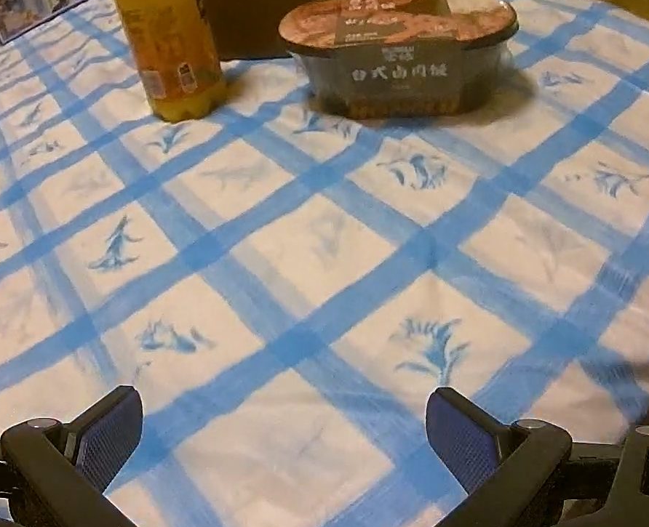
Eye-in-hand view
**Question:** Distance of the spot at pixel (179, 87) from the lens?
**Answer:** 52.3 cm

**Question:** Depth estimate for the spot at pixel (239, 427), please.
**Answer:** 29.4 cm

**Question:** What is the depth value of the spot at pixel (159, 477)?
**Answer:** 27.7 cm

